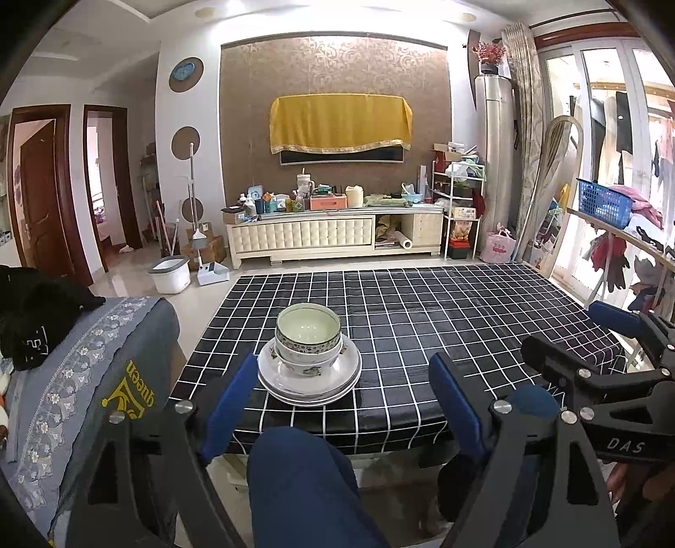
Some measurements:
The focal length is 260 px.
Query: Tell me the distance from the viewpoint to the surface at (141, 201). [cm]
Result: 254 cm
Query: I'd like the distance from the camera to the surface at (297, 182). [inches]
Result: 71 in
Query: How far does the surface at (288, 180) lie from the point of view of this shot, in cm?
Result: 195 cm
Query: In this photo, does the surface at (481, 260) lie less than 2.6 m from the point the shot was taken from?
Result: yes
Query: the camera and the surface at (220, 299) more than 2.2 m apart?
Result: no
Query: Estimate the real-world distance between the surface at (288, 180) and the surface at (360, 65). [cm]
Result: 118 cm
